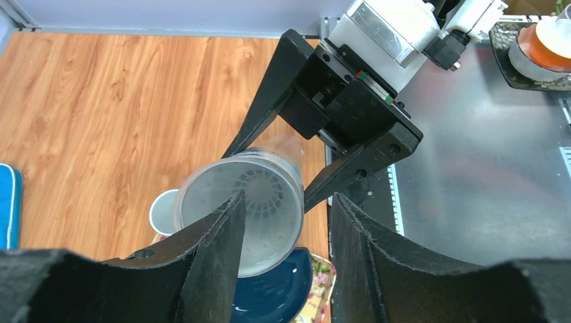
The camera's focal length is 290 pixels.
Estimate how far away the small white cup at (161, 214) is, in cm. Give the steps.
Actual size ≈ 6.1 cm
Opposite edges: (159, 234), (164, 192)
Size in pixels = √((164 − 159)² + (234 − 192)²) = 42 px
Depth = focal length × actual size ÷ size in pixels = 290 × 6.1 ÷ 42 = 42.1 cm
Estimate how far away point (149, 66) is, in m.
0.633
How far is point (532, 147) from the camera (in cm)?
57.4
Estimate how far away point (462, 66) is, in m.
0.652
